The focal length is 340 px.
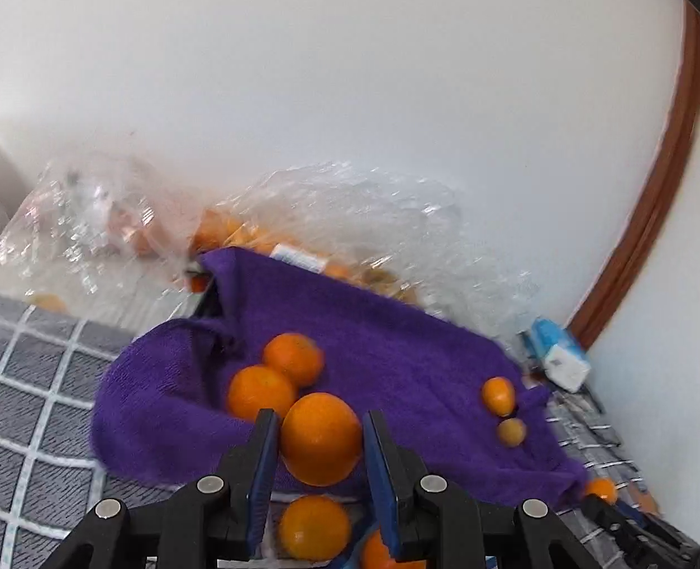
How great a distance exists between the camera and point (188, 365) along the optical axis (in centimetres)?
16.2

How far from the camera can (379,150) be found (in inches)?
16.73

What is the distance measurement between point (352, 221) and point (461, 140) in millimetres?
201

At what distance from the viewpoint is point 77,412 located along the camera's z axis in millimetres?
131

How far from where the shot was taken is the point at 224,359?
0.710 ft

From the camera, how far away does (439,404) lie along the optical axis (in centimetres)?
28.6

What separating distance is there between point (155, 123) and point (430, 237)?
0.387 meters

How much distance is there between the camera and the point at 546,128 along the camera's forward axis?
0.446 m

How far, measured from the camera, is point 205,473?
0.443ft

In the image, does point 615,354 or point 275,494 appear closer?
point 275,494

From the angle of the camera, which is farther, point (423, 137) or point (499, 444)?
point (423, 137)

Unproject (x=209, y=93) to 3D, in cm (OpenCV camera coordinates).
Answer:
(-16.1, -23.7, 34.3)

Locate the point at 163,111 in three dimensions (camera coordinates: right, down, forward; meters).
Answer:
(-0.218, -0.221, 0.338)

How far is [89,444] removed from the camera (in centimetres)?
11.4

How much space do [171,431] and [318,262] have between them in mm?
255

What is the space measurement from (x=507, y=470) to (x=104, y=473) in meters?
0.242

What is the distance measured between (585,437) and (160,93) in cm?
72.0

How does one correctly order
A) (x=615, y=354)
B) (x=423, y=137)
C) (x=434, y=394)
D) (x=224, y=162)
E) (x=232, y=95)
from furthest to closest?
(x=615, y=354) → (x=423, y=137) → (x=224, y=162) → (x=232, y=95) → (x=434, y=394)

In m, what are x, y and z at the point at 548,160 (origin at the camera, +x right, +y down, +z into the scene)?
(0.326, -0.214, 0.473)

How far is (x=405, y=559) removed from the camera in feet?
0.193

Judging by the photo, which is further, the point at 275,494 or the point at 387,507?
the point at 275,494

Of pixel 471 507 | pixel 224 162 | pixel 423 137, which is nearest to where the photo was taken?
pixel 471 507

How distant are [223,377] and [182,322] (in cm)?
4.9
